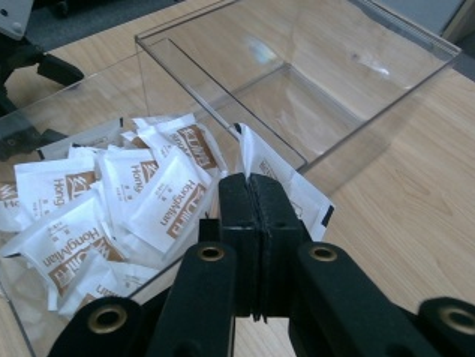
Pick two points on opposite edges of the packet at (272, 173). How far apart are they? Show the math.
Physical span ≈ 5.2 cm
Edges: (240, 143), (326, 224)
Apparent span = sqrt((326 - 240)^2 + (224 - 143)^2) = 118 px
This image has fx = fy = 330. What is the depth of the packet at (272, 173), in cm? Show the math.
Depth = focal length * physical span / apparent span = 330 * 5.2 / 118 = 14.5 cm
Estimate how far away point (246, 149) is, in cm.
14.9
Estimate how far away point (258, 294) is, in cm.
8.3
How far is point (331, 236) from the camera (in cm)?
27.8
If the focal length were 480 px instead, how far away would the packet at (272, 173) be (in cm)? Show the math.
Depth = focal length * physical span / apparent span = 480 * 5.2 / 118 = 21.2 cm
